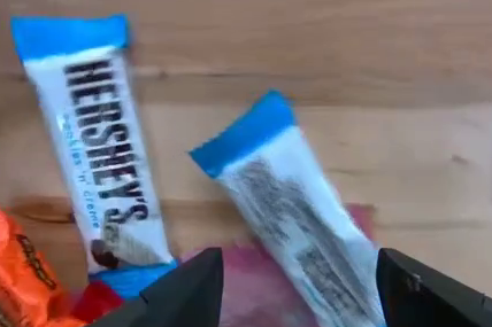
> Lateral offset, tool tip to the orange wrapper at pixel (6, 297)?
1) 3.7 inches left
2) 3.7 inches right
1)
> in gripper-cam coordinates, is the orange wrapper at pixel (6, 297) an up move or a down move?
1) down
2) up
1)
